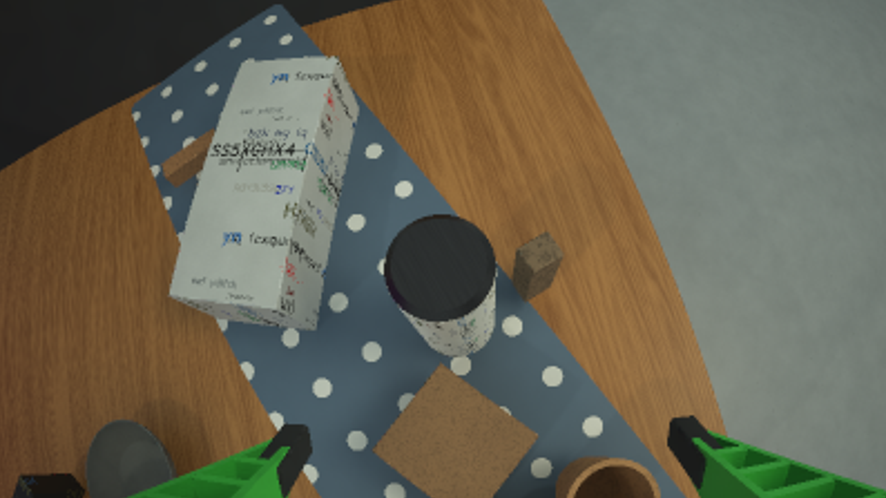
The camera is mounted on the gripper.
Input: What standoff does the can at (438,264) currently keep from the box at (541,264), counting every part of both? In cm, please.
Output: 2 centimeters
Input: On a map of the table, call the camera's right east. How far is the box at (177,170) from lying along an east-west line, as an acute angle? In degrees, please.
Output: 31°
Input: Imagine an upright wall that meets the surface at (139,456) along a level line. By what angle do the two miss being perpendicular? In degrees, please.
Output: 1°
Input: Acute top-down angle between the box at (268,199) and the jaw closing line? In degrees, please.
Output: 84°
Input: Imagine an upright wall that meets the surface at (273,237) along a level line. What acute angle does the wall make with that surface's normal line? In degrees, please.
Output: 0°
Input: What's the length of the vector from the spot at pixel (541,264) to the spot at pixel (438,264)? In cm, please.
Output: 8 centimeters
